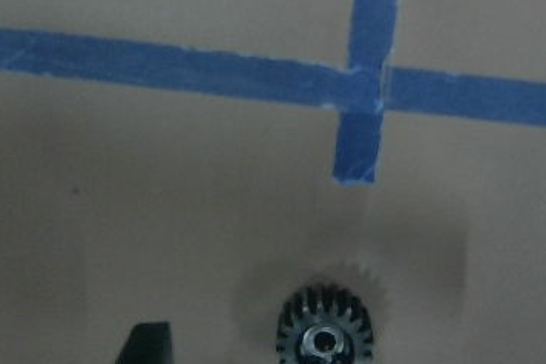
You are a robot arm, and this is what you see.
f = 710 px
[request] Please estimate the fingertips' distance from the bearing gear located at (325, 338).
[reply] Around 1.0 cm to the bearing gear located at (325, 338).
